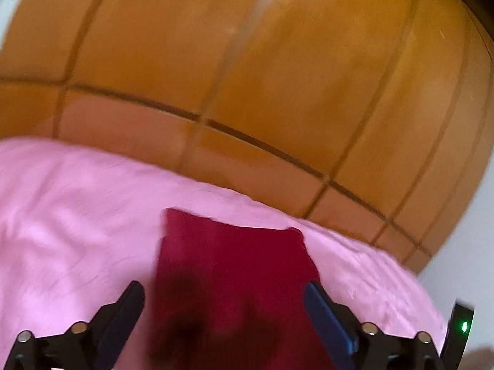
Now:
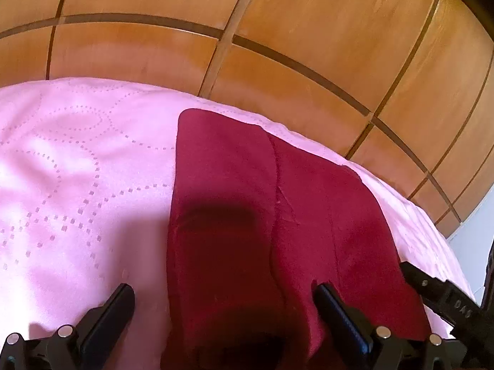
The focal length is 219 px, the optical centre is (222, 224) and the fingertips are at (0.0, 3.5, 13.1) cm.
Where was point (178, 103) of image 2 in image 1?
[162, 185]
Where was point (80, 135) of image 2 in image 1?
[93, 211]
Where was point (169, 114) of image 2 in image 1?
[155, 196]
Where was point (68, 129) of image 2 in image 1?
[83, 204]
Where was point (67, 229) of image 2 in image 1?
[92, 282]
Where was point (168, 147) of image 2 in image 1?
[153, 226]
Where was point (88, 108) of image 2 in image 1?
[95, 185]
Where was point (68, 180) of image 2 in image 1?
[89, 246]
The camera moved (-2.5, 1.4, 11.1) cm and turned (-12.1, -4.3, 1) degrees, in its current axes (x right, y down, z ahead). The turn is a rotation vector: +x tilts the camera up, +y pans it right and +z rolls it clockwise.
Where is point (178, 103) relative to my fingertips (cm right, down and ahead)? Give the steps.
Same point in image 1: (162, 185)
Lens distortion: too large to triangulate
Depth ≈ 28.1 cm
Right of the camera ≈ -6.4 cm
Down from the camera ≈ -17.9 cm
Offset = (right, down, depth) − fingertips = (-6.4, -17.9, 28.1) − (0.0, 3.5, 13.1) = (-6.4, -21.4, 15.0) cm
Between the fingers? no
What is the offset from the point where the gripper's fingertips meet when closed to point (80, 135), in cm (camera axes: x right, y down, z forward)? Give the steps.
Same point in image 1: (93, 211)
Lens distortion: too large to triangulate
Depth ≈ 17.8 cm
Right of the camera ≈ -14.7 cm
Down from the camera ≈ -9.2 cm
Offset = (right, down, depth) − fingertips = (-14.7, -9.2, 17.8) − (0.0, 3.5, 13.1) = (-14.7, -12.7, 4.7) cm
Between the fingers? no
